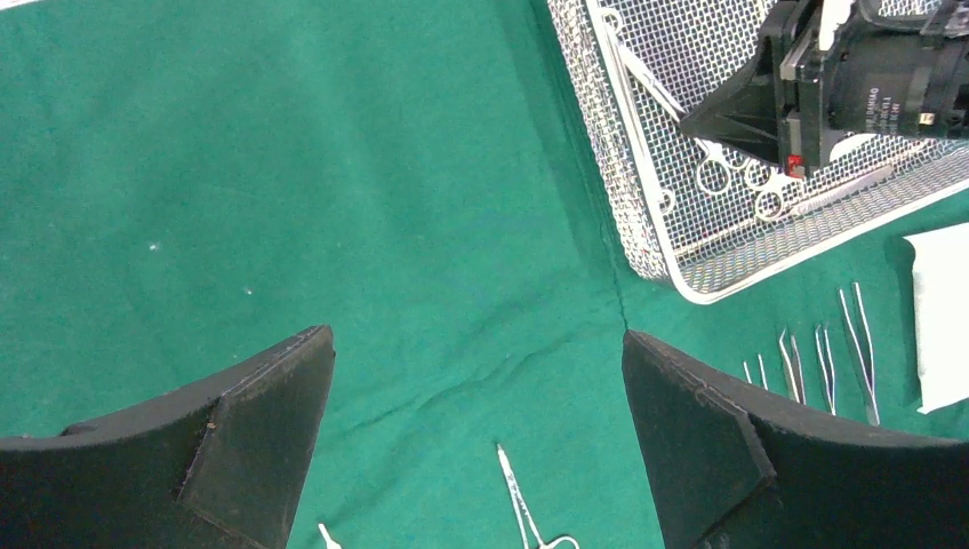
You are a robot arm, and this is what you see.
In the gripper's forward direction, the gap from the tips to the scissors at (503, 456) measures 2 inches.
From the fingertips, the distance to the tweezers at (863, 343) comes to 18 inches.
Measured against the claw, the scissors at (503, 456) lies right.
